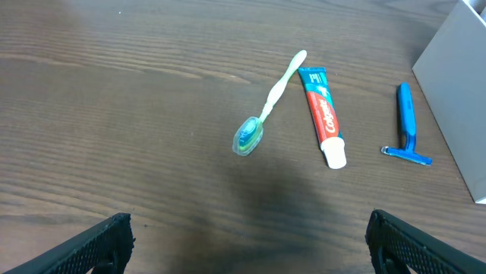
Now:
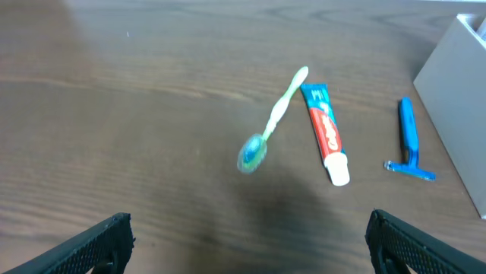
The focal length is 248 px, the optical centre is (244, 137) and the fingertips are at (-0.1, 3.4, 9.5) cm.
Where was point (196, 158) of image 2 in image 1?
[190, 140]
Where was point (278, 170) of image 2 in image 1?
[274, 153]
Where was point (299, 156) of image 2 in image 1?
[295, 139]
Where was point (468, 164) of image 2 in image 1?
[464, 150]
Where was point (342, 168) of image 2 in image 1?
[338, 152]
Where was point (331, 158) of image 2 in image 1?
[328, 142]
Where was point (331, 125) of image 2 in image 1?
[329, 110]
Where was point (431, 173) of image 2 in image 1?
[428, 158]
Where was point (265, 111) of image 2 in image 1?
[261, 93]
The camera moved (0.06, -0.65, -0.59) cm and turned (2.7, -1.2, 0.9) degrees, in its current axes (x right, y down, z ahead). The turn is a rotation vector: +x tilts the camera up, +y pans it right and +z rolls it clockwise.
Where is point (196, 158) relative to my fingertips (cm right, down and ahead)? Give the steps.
Match in image 1: (190, 140)
Lens distortion: small
With the camera's turn undone = (190, 140) rotated by (-2.7, 1.2, -0.9) degrees = (195, 152)
Disparity in y = 152 - 158 = -6 px, too small to triangulate
Depth: about 25.7 cm
Right of the camera = (x - centre x) * depth / focal length = (196 - 244) * 25.7 / 248 = -5.0 cm
Down from the camera = (y - centre y) * depth / focal length = (158 - 137) * 25.7 / 248 = 2.2 cm
From the fingertips = (right, down, depth) - fingertips = (-5.0, 2.2, 25.7) - (-0.1, 3.4, 9.5) = (-4.9, -1.2, 16.2) cm
Is that point where the fingertips would close? no
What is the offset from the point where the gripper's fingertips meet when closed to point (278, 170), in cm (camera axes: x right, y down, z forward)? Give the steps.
Match in image 1: (274, 153)
Lens distortion: small
With the camera's turn undone = (274, 153) rotated by (-2.7, 1.2, -0.9) degrees = (280, 164)
Disparity in y = 164 - 170 = -6 px, too small to triangulate
Depth: about 24.7 cm
Right of the camera = (x - centre x) * depth / focal length = (278 - 244) * 24.7 / 248 = 3.4 cm
Down from the camera = (y - centre y) * depth / focal length = (170 - 137) * 24.7 / 248 = 3.3 cm
From the fingertips = (right, down, depth) - fingertips = (3.4, 3.3, 24.7) - (-0.1, 3.4, 9.5) = (3.5, -0.1, 15.2) cm
Is that point where the fingertips would close? no
